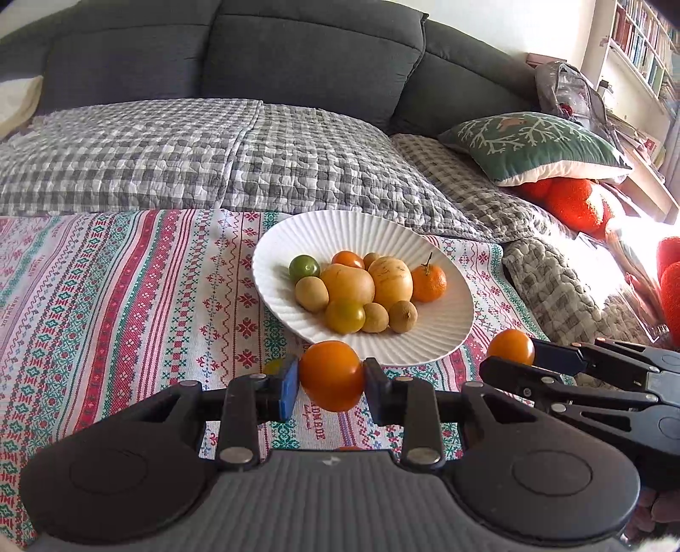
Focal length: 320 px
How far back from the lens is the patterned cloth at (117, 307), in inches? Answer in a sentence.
In camera coordinates, the patterned cloth at (117, 307) has a depth of 9.1 in.
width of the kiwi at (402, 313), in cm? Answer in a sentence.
The width across the kiwi at (402, 313) works out to 2.4 cm.
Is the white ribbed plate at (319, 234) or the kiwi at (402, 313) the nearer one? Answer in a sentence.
From the camera's viewpoint, the closer of the white ribbed plate at (319, 234) and the kiwi at (402, 313) is the kiwi.
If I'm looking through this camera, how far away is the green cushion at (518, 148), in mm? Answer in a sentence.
The green cushion at (518, 148) appears at a camera distance of 471 mm.
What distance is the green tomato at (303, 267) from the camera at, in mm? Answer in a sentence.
In this image, the depth of the green tomato at (303, 267) is roughly 267 mm.
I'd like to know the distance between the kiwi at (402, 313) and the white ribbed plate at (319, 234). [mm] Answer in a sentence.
The distance of the kiwi at (402, 313) from the white ribbed plate at (319, 234) is about 133 mm.
